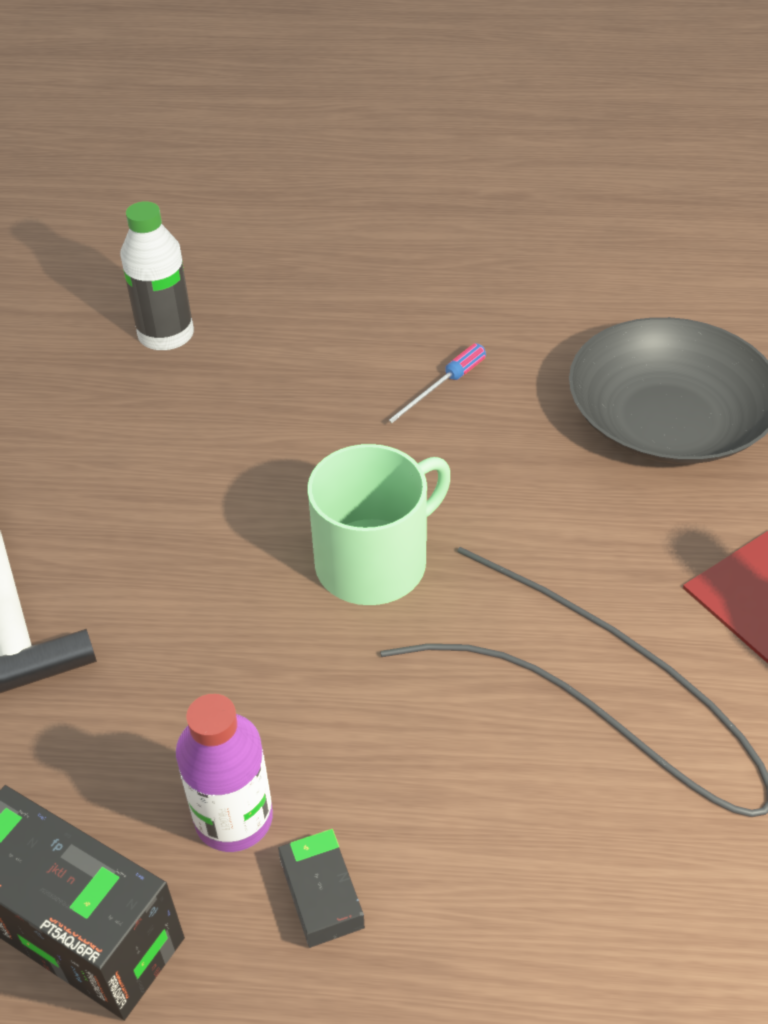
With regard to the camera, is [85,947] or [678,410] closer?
[85,947]

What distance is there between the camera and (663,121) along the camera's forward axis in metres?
1.45

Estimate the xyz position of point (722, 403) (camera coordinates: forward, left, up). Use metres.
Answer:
(1.121, -0.304, 0.098)

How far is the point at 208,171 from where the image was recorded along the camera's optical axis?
1398 millimetres

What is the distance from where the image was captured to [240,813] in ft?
2.65

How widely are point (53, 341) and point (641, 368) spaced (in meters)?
0.56

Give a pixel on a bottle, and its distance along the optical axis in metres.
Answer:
[155, 280], 1.133 metres

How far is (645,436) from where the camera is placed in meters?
1.10

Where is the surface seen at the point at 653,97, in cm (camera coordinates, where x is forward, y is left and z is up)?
(148.7, -32.1, 49.4)

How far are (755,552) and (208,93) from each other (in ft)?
2.96

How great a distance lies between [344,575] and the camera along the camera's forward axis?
96.1 centimetres

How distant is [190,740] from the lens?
776mm

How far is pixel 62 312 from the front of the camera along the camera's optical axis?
4.049ft

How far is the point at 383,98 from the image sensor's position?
149.7 centimetres

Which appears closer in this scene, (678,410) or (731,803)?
(731,803)

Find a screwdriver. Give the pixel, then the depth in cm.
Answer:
[452, 372], 114.5 cm

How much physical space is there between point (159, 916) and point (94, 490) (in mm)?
427

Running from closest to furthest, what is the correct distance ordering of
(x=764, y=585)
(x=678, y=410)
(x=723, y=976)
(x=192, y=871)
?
(x=723, y=976) < (x=192, y=871) < (x=764, y=585) < (x=678, y=410)

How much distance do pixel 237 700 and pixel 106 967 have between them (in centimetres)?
24.7
